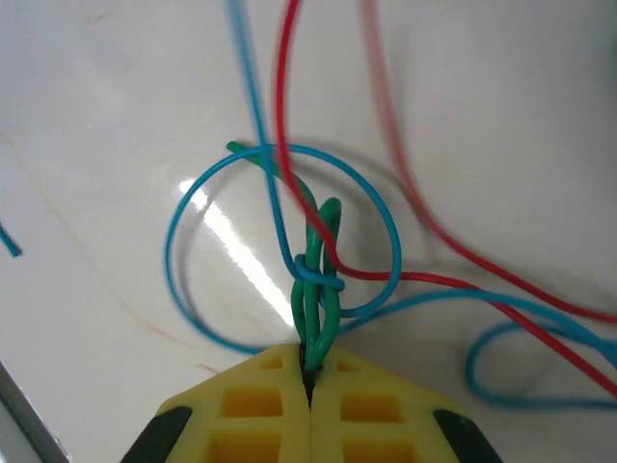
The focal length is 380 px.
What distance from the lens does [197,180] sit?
105 millimetres

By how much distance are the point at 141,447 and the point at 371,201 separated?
0.07 m

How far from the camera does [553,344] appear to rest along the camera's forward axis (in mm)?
88

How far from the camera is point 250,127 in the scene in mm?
102

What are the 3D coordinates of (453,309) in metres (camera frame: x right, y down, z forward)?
(0.036, 0.019, 0.093)

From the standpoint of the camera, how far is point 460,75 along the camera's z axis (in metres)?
0.09

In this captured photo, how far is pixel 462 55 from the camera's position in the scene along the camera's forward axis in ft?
0.29

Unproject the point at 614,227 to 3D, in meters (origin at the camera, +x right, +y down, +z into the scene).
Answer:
(0.068, -0.001, 0.083)

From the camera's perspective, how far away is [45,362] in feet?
0.41

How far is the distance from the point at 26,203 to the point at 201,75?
0.241ft

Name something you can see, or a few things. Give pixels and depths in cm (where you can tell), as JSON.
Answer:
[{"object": "knot", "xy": [309, 273], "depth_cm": 8.2}, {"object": "doubled green wire", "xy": [317, 299]}]

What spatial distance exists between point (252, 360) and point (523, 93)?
8.5cm

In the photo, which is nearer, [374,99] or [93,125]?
[374,99]

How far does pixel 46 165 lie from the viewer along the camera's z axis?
119 mm

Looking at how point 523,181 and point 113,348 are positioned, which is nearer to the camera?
point 523,181

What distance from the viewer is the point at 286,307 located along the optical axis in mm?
103

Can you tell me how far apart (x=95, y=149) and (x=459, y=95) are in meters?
0.10
